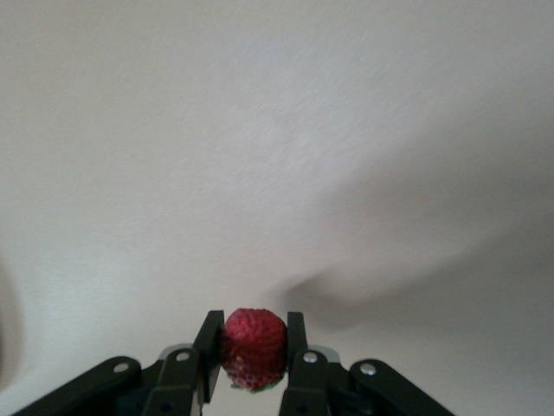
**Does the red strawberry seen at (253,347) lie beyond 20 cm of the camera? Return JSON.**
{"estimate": false}

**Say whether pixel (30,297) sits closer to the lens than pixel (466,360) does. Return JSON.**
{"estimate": false}

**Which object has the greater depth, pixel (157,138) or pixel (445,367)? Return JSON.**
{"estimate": "pixel (157,138)"}

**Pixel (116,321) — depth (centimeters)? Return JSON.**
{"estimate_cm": 24.4}

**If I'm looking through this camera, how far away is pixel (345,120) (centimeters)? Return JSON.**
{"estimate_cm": 17.2}

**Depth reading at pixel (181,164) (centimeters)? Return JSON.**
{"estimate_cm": 20.6}

